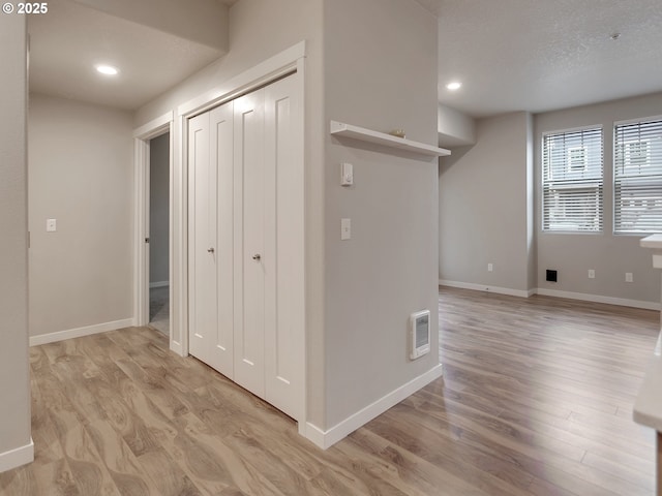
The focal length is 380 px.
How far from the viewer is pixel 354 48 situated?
203 centimetres

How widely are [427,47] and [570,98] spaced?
10.5 feet

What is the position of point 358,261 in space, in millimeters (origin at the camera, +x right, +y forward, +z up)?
(153, 2102, -78)

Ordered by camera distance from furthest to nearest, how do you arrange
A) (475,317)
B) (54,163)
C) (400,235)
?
(475,317) > (54,163) > (400,235)

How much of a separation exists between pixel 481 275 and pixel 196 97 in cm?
481

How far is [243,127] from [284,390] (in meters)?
1.70

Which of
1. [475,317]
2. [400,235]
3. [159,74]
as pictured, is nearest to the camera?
[400,235]

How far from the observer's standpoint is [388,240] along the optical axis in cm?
229

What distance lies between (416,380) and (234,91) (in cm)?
229

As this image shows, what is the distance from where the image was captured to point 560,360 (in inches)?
121

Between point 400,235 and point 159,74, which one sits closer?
point 400,235

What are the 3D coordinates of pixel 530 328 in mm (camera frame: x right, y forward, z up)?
(2086, 3957, -840)

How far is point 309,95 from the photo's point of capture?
1.95 m

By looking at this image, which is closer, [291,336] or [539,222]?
[291,336]

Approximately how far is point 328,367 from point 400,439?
55cm

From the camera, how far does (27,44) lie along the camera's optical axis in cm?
182

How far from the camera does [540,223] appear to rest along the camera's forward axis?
18.2ft

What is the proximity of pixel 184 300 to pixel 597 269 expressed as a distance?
518cm

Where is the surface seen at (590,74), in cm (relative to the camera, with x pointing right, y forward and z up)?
(268, 391, 179)

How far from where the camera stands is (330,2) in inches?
74.5

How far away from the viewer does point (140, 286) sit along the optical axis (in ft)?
13.3

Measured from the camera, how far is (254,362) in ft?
8.11
